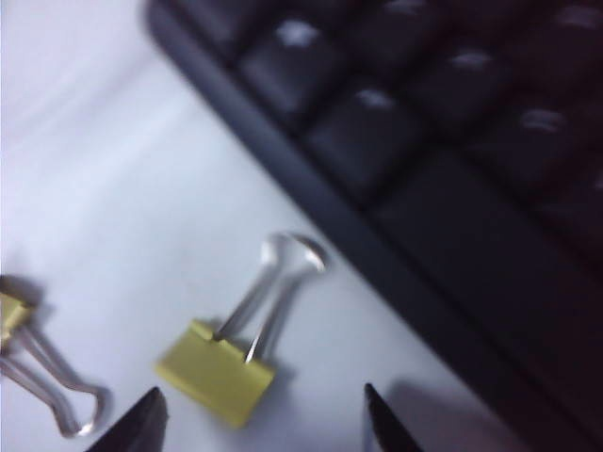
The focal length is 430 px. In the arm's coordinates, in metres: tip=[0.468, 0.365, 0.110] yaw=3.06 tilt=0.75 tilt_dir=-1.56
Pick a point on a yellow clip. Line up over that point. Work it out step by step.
Yellow clip: at (219, 372)
Spot straight below the gripper: (276, 381)
Gap right in the image ≈ -0.014 m
Gap up in the image ≈ 0.003 m
Image right, in the arm's axes = (cos(yaw), sin(yaw)) = (cos(3.06), sin(3.06)) = (-0.997, 0.082)
Image up, in the arm's axes = (-sin(yaw), cos(yaw)) = (-0.082, -0.997)
Move = gap right × image right + gap up × image up = -0.014 × (-0.997, 0.082) + 0.003 × (-0.082, -0.997) = (0.014, -0.004) m
New position = tip + move = (0.468, 0.365) + (0.014, -0.004) = (0.482, 0.361) m
Length of the move = √(0.014² + (-0.004)²) = 0.015 m
Already lined up (within 0.02 m)? 0.015 < 0.02, so yes
